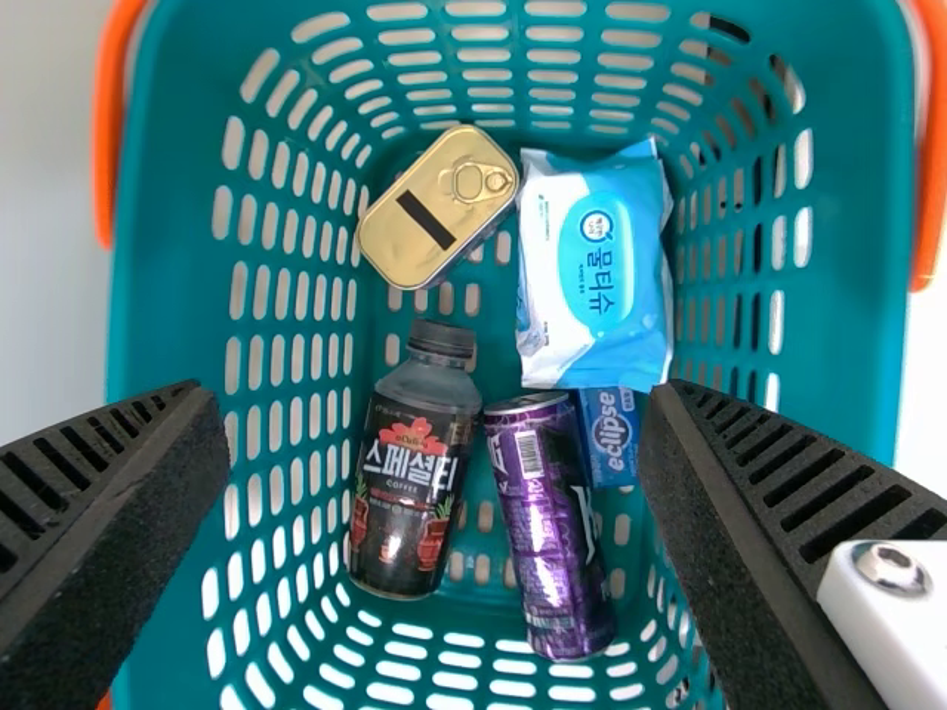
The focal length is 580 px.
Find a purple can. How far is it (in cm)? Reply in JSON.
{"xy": [548, 524], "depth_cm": 33.1}
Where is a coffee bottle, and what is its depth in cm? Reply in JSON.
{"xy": [407, 479], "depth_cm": 32.9}
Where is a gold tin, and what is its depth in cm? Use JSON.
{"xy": [440, 207], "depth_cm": 33.9}
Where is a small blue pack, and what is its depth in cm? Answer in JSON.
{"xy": [607, 435], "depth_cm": 35.8}
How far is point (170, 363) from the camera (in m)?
0.220
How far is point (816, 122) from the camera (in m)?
0.206
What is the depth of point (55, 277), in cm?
27.5
